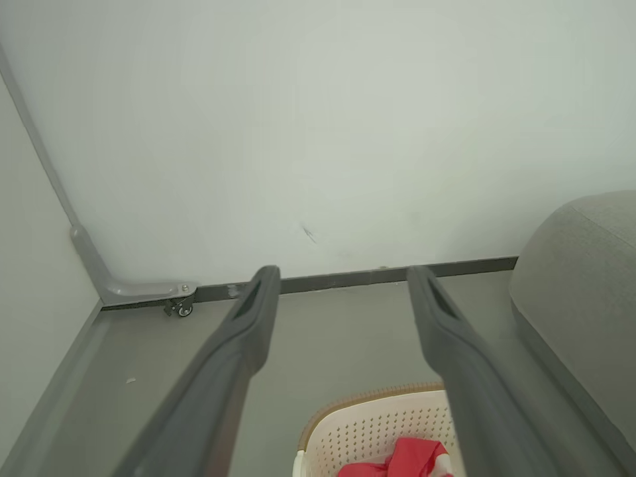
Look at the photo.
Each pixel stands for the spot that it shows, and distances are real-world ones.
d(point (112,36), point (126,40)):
22 millimeters
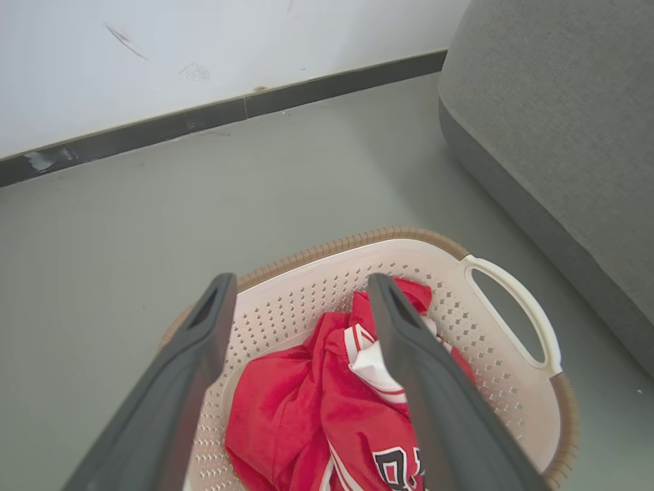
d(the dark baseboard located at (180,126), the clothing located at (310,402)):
529 millimeters
